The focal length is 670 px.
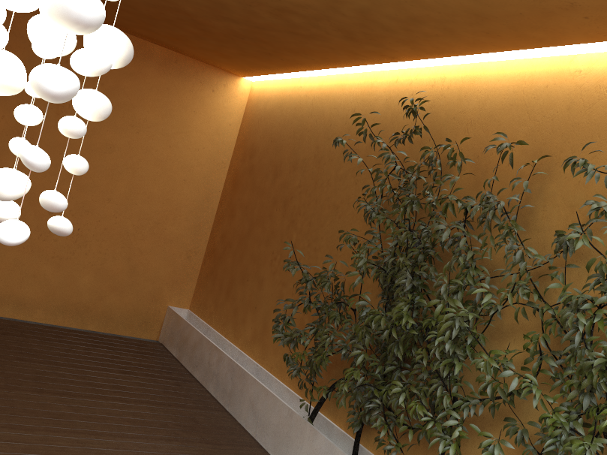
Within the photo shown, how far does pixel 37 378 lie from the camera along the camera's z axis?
497cm

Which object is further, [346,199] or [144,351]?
[144,351]

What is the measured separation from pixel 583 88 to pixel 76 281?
5.02 m

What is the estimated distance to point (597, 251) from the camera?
3.02m

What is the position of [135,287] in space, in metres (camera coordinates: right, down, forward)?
(-1.78, 0.63, 6.96)

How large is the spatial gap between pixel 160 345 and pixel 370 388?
3609 millimetres

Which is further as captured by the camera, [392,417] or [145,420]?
[145,420]

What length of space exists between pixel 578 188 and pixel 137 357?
4.35 m

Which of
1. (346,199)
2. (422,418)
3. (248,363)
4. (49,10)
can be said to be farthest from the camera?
(248,363)

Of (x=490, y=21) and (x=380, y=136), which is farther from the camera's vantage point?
(x=380, y=136)

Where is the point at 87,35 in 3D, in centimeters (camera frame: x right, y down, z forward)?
(-63, -56, 193)

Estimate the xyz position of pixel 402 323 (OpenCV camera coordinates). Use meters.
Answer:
(0.53, 0.52, 3.59)

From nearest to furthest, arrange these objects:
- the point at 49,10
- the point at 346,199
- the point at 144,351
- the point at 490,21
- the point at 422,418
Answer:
the point at 49,10, the point at 490,21, the point at 422,418, the point at 346,199, the point at 144,351

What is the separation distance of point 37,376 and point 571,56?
4.27 meters

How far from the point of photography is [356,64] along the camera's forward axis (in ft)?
17.2

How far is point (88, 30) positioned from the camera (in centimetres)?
159

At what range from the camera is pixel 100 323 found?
6.84 metres

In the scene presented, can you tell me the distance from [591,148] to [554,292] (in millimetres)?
760

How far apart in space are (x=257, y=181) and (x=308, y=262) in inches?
56.3

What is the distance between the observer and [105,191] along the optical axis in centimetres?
665

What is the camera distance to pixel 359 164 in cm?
517

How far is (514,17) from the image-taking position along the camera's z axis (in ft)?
11.2

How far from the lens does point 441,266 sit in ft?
13.7
